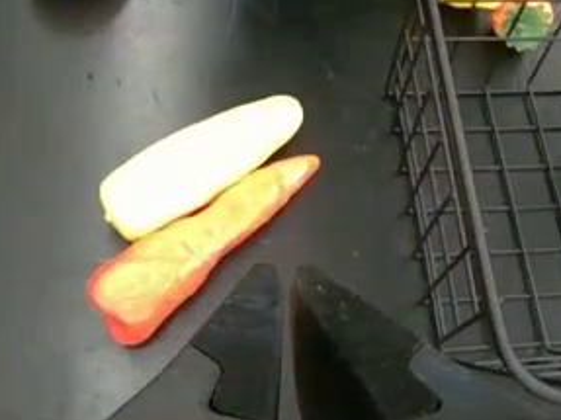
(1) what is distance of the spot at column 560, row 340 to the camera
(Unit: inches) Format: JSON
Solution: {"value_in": 13.7}
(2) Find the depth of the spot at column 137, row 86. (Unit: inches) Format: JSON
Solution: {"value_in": 14.6}
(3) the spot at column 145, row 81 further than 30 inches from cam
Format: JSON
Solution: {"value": false}
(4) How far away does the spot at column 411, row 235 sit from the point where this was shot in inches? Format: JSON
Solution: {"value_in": 14.1}
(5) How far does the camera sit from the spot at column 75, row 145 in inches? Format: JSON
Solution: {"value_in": 13.9}
